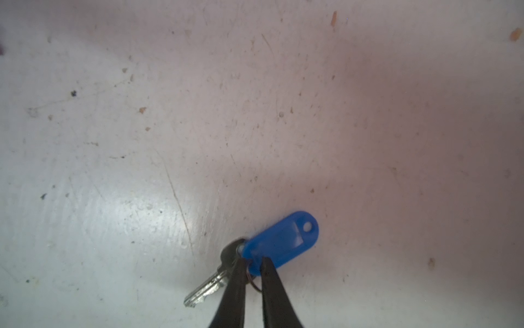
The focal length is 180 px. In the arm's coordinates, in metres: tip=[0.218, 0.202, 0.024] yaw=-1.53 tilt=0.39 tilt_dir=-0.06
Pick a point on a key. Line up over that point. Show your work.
Key: pixel (232, 251)
Where the gripper would land: (248, 256)
Error right in the image: about -0.010 m
Error up in the image: about 0.001 m
Image right, in the arm's axes = (cos(yaw), sin(yaw)) = (cos(-1.53), sin(-1.53)) = (0.041, -0.999)
Image up, in the arm's axes = (-sin(yaw), cos(yaw)) = (0.999, 0.041)
Move = error right * image right + error up * image up = -0.010 * (0.041, -0.999) + 0.001 * (0.999, 0.041) = (0.001, 0.010) m
Target = tip + move = (0.218, 0.202) + (0.001, 0.010) = (0.219, 0.212) m
Distance to move = sqrt(0.001^2 + 0.010^2) = 0.010 m
Lined up before the move (within 0.02 m)? 0.010 < 0.02, so yes
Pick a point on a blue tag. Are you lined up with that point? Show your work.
Blue tag: pixel (290, 237)
Where the gripper would land: (248, 256)
Error right in the image: about 0.024 m
Error up in the image: about 0.009 m
Image right, in the arm's axes = (cos(yaw), sin(yaw)) = (cos(-1.53), sin(-1.53)) = (0.041, -0.999)
Image up, in the arm's axes = (-sin(yaw), cos(yaw)) = (0.999, 0.041)
Move = error right * image right + error up * image up = 0.024 * (0.041, -0.999) + 0.009 * (0.999, 0.041) = (0.010, -0.024) m
Target = tip + move = (0.218, 0.202) + (0.010, -0.024) = (0.228, 0.178) m
Distance to move = sqrt(0.010^2 + (-0.024)^2) = 0.026 m
Lined up (within 0.02 m)? 0.026 >= 0.02, so no
